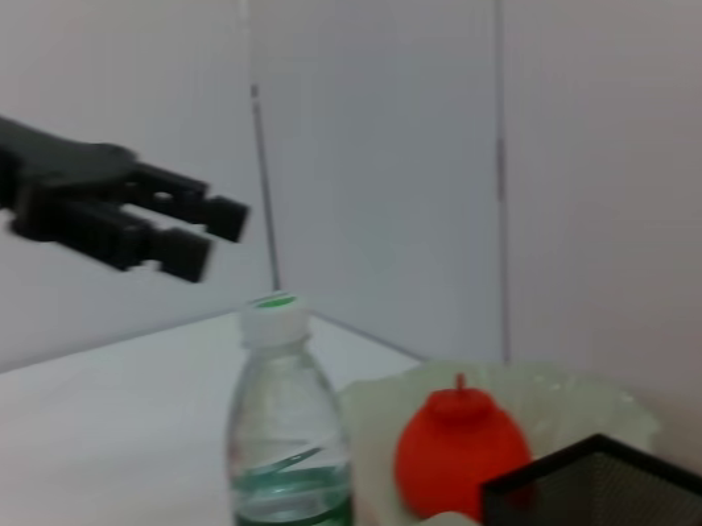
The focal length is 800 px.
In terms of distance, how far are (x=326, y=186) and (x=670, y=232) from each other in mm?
410

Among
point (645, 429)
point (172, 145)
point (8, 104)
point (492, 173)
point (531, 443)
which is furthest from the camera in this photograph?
point (172, 145)

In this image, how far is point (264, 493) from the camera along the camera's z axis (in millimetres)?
362

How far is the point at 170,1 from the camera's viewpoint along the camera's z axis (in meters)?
0.86

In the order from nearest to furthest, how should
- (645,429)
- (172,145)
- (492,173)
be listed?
(645,429) → (492,173) → (172,145)

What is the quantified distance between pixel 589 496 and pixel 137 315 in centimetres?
65.3

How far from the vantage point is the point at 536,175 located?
58.1cm

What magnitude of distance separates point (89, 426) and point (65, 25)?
0.41 meters

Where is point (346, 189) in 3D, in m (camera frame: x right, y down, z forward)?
(-0.005, -0.075, 0.805)

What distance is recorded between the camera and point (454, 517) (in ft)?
1.30

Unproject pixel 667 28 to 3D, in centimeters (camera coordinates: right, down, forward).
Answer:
(18.3, -13.6, 47.0)

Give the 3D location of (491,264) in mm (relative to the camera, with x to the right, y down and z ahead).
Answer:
(113, 1, 643)

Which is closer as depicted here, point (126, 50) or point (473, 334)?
point (473, 334)

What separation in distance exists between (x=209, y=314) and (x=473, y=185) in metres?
0.43

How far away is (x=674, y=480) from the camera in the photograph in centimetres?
32.5

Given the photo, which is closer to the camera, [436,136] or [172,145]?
[436,136]

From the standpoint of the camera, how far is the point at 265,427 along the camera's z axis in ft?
1.18

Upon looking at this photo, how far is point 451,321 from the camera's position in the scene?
2.308 ft

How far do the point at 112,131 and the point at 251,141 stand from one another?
159 mm

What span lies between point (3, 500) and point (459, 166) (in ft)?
1.39

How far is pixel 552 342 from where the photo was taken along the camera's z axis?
1.983ft

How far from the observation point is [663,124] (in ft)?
1.59

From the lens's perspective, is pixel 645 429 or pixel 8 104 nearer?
pixel 645 429
